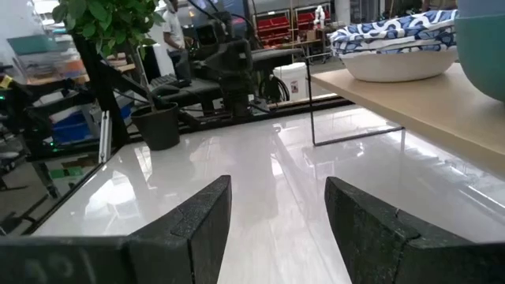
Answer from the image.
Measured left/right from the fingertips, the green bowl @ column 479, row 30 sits six inches to the right.
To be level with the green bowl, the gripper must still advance four inches.
